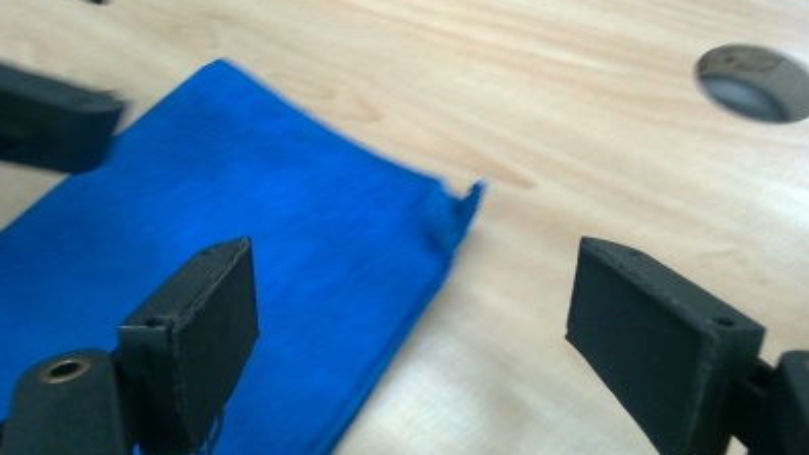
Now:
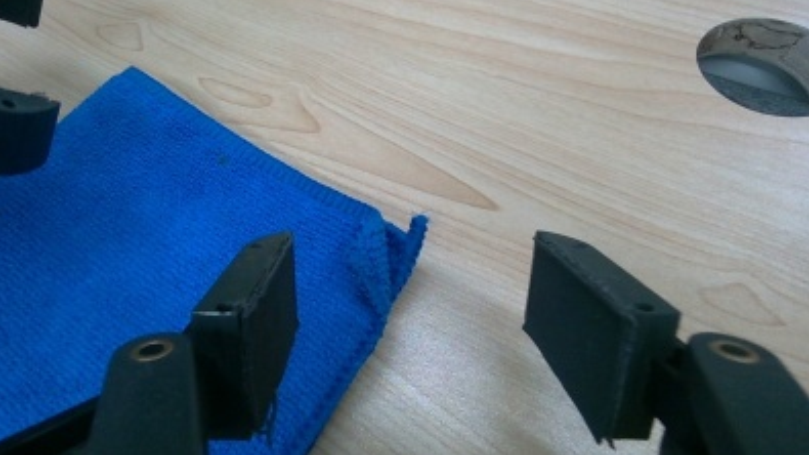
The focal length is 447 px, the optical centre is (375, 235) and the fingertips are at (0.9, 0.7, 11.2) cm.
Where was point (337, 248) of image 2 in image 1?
[406, 209]
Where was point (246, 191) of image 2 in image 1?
[320, 166]
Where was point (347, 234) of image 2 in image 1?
[413, 199]
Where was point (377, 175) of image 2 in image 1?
[431, 157]
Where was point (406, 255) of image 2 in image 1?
[465, 215]
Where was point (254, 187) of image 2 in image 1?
[327, 162]
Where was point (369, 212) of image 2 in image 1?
[430, 183]
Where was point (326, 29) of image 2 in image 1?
[380, 38]
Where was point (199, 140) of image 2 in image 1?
[279, 122]
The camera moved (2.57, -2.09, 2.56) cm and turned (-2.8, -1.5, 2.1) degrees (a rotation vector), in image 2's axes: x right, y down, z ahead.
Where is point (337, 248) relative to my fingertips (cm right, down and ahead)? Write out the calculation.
Match in image 1: (406, 209)
Lens distortion: small
Corrected for the turn = (406, 209) rotated by (2.8, 1.5, -2.1) degrees = (417, 186)
Disparity in x = 417 - 337 = 80 px
Pixels from centre = 417 - 375 = 42 px
Depth = (focal length * move right - pixels from centre * move ahead) / disparity = (447 * 2.57 - 42 * 2.56) / 80 = (1148.79 - 107.52) / 80 = 1041.27 / 80 = 13.0 cm
Right of the camera = (x - centre x) * depth / focal length = (337 - 375) * 13.0 / 447 = -1.1 cm
Down from the camera = (y - centre y) * depth / focal length = (248 - 235) * 13.0 / 447 = 0.4 cm
From the fingertips = (right, down, depth) - fingertips = (-1.1, 0.4, 13.0) - (0.9, 0.7, 11.2) = (-2.0, -0.3, 1.8) cm
If I closed now, would that point be between the fingertips? no
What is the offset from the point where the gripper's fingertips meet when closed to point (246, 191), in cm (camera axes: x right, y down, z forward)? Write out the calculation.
Match in image 1: (320, 166)
Lens distortion: small
Corrected for the turn = (320, 166) rotated by (2.8, 1.5, -2.1) degrees = (329, 146)
Disparity in x = 329 - 246 = 83 px
Pixels from centre = 329 - 375 = -46 px
Depth = (focal length * move right - pixels from centre * move ahead) / disparity = (447 * 2.57 - (-46) * 2.56) / 83 = (1148.79 - (-117.76)) / 83 = 1266.55 / 83 = 15.3 cm
Right of the camera = (x - centre x) * depth / focal length = (246 - 375) * 15.3 / 447 = -4.4 cm
Down from the camera = (y - centre y) * depth / focal length = (191 - 235) * 15.3 / 447 = -1.5 cm
From the fingertips = (right, down, depth) - fingertips = (-4.4, -1.5, 15.3) - (0.9, 0.7, 11.2) = (-5.3, -2.2, 4.1) cm
If I closed now, would that point be between the fingertips? no
